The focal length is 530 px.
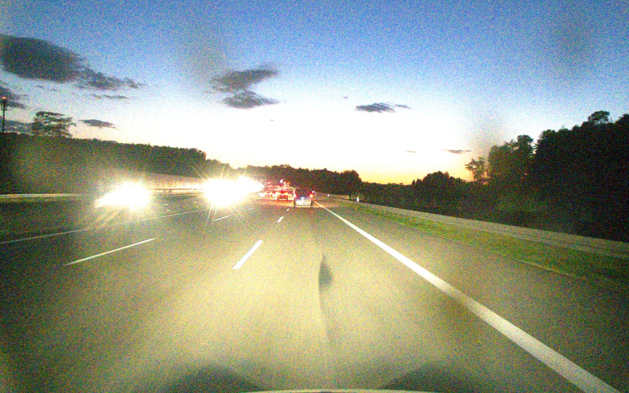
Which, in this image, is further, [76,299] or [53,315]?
[76,299]

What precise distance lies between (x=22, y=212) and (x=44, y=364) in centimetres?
1576

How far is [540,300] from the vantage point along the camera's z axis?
8254 mm

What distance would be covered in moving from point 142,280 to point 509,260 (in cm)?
886

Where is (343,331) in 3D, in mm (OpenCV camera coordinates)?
(272, 1491, 5971)

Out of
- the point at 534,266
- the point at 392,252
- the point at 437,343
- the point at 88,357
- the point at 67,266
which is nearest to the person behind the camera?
the point at 88,357

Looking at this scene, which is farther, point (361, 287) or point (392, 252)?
point (392, 252)

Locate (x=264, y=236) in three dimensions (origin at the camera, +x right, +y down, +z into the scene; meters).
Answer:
(-1.96, 1.46, 18.92)

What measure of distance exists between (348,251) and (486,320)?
7.84m

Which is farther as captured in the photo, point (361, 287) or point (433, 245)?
point (433, 245)

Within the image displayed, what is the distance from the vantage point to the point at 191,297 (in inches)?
309

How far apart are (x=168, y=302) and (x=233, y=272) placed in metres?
3.00

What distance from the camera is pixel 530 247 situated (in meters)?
16.3

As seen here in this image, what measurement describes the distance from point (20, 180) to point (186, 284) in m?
63.2

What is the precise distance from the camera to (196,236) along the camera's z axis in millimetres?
18314

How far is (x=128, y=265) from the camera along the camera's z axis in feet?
36.1

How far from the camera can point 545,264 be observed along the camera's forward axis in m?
12.4

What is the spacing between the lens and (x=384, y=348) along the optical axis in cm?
533

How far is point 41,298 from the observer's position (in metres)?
7.49

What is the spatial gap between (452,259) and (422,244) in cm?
388

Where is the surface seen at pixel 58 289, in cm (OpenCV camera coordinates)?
(-402, 141, 816)

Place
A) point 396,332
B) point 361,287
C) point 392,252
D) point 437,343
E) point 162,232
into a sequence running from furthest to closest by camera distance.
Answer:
point 162,232
point 392,252
point 361,287
point 396,332
point 437,343

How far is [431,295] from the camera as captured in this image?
834 centimetres
